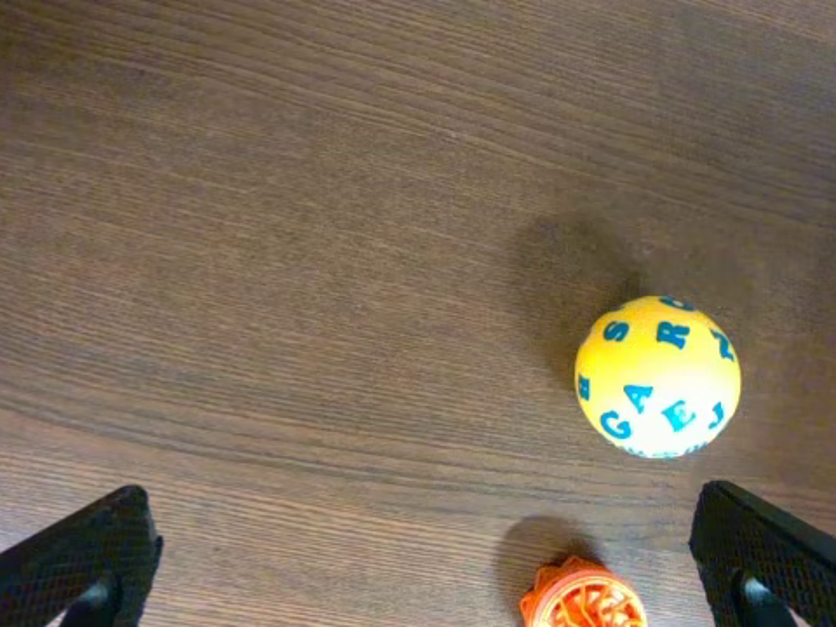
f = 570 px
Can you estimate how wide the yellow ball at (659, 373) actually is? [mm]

It measures about 61 millimetres.

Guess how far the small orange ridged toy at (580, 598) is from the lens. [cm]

It's about 24 centimetres away.

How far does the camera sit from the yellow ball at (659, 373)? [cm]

Its depth is about 21 centimetres.

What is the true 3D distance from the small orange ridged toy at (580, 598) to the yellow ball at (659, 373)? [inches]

My estimate is 4 inches.

